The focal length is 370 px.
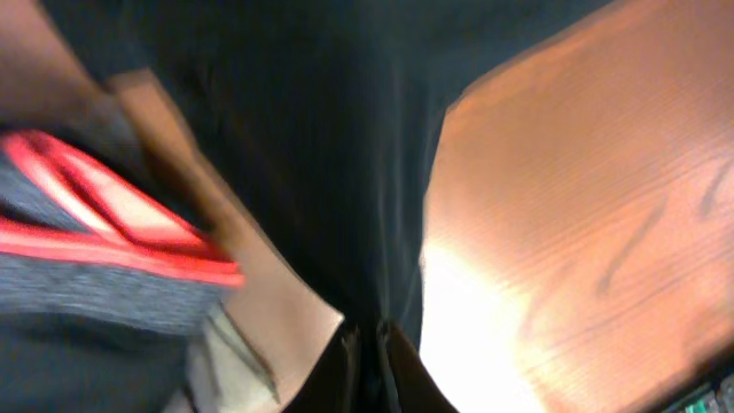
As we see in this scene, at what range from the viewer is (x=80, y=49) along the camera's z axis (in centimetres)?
26.6

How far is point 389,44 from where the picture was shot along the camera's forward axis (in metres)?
0.301

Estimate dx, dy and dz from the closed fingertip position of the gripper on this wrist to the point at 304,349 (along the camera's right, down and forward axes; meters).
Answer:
(-0.058, 0.095, 0.242)

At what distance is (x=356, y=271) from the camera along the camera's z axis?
33.1 centimetres

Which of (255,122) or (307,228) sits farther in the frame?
(307,228)

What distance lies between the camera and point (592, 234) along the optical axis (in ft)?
1.208

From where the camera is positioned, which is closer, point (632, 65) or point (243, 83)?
point (243, 83)

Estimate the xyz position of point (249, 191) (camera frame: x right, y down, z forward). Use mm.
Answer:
(-97, -13, 302)

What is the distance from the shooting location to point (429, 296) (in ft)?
1.146

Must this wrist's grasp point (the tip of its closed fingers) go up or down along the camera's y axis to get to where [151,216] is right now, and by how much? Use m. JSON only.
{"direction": "up", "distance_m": 0.028}

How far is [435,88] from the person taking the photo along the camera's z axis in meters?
0.317

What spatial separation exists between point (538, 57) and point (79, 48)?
0.364 metres

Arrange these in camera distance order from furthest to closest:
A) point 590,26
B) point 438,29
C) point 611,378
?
1. point 611,378
2. point 590,26
3. point 438,29

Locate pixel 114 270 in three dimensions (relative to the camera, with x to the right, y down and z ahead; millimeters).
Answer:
(-147, 36, 212)

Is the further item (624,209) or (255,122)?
(624,209)

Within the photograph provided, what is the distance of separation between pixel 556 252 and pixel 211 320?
0.323 metres

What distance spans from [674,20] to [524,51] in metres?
0.155

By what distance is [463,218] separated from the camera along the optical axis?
0.342 meters

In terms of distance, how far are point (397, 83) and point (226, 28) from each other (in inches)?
5.36

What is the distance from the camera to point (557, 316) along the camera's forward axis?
1.240 ft

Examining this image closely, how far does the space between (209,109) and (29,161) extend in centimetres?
12.6

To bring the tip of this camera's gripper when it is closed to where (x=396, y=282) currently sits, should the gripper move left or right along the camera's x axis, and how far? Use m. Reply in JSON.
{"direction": "right", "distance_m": 0.025}

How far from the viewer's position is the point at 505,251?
0.355m

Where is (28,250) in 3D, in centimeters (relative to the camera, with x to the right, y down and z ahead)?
(-16.5, 2.1, 17.8)

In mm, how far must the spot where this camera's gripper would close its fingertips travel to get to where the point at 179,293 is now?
183

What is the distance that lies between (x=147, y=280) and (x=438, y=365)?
270mm

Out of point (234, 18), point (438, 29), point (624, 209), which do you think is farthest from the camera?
point (624, 209)
